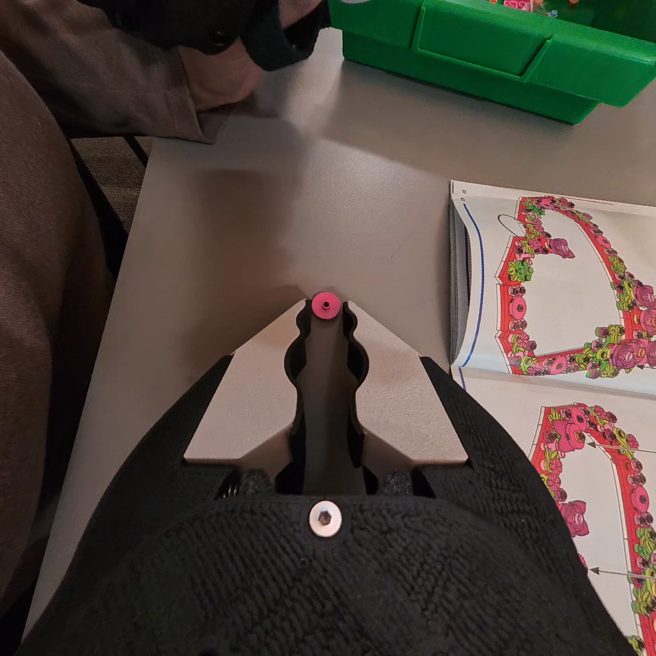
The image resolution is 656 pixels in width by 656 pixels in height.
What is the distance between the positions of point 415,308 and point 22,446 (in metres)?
0.183

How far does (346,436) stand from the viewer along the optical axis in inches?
5.39

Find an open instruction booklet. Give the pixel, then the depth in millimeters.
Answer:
(568,284), 142 millimeters

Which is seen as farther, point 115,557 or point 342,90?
point 342,90

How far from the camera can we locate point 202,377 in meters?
0.087

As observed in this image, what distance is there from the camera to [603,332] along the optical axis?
5.44 inches

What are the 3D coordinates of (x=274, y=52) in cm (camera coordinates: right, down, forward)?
(-2.3, -11.9, 11.8)

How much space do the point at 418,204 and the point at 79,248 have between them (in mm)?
203

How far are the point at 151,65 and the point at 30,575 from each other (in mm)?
288

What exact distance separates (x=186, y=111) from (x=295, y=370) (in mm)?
178

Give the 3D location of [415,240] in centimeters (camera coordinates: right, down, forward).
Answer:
(5.5, -5.5, 17.2)

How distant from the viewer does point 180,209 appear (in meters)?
0.173

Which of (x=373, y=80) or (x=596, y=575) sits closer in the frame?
(x=596, y=575)

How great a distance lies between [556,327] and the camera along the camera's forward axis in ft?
0.453

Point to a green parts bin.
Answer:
[497,64]

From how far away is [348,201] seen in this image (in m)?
0.180

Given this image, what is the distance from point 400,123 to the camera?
0.202m

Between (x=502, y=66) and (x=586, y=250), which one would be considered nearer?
(x=586, y=250)

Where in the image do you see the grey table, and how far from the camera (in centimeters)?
[248, 230], 17.0 centimeters

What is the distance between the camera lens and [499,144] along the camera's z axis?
198 mm
